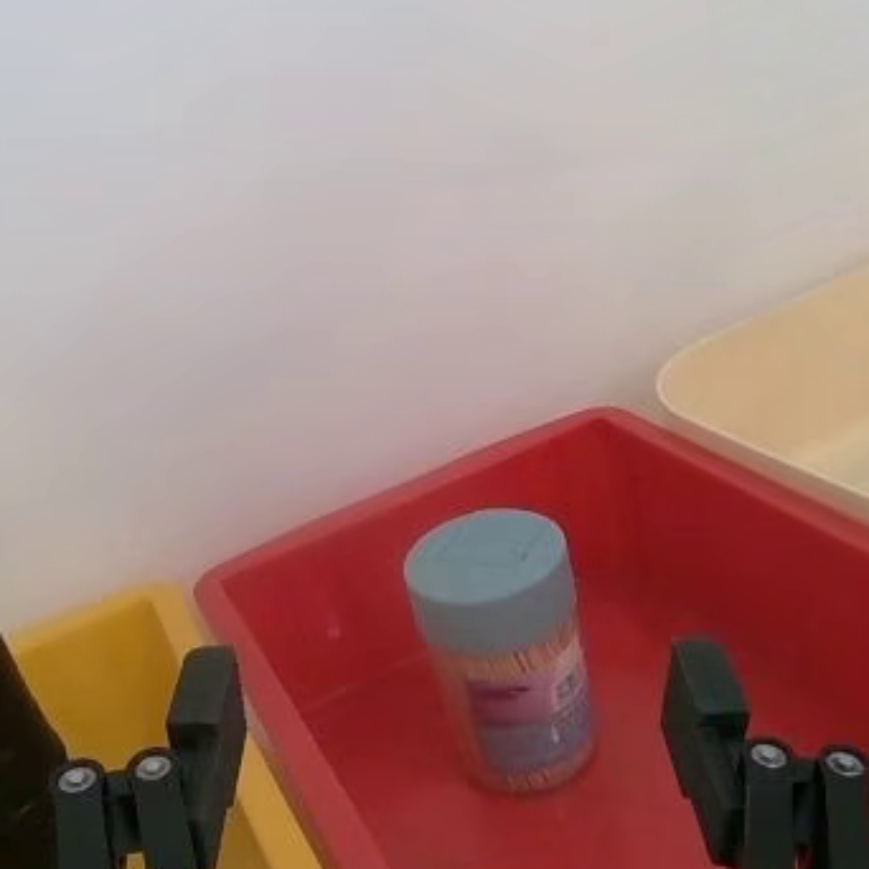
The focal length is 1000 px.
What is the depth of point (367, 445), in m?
0.402
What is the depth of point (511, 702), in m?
0.308
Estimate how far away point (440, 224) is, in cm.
38.2
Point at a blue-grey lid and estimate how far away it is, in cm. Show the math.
Location: (486, 575)
Edges: (409, 598), (568, 566)
Size in the image = sqrt((568 - 409)**2 + (598 - 566)**2) = 162 px
Physical size ~ 4.8 cm
Depth = focal length * physical size / size in the image = 1000 * 4.8 / 162 = 29.6 cm
